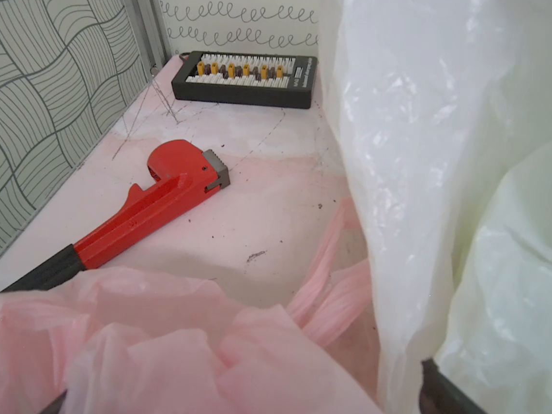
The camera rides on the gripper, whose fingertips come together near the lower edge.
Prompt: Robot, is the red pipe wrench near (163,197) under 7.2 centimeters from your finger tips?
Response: Nope.

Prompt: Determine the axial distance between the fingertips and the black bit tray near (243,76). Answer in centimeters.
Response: 28.8 centimeters.

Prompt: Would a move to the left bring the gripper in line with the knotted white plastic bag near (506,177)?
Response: Nope.

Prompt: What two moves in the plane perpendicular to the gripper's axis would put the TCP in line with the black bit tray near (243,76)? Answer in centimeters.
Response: Left 1.6 centimeters / up 5.0 centimeters.

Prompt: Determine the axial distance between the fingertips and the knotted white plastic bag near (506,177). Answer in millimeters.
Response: 31 millimeters.

